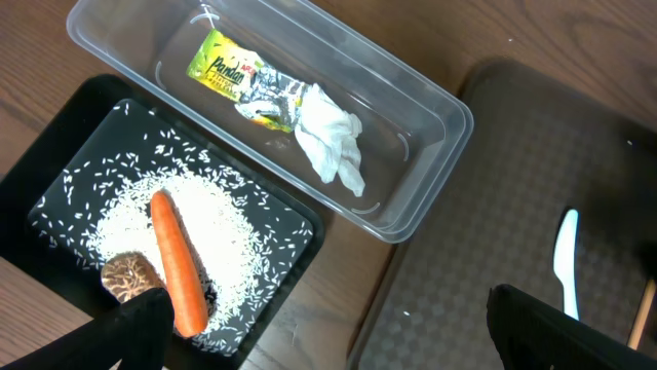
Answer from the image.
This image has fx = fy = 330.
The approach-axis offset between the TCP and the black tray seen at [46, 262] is 186 mm.
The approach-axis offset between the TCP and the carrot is 168 mm.
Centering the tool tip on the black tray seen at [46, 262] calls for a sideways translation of 280 mm to the left.
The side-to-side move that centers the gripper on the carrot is 139 mm to the left.
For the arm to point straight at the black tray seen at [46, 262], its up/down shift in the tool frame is 139 mm down.
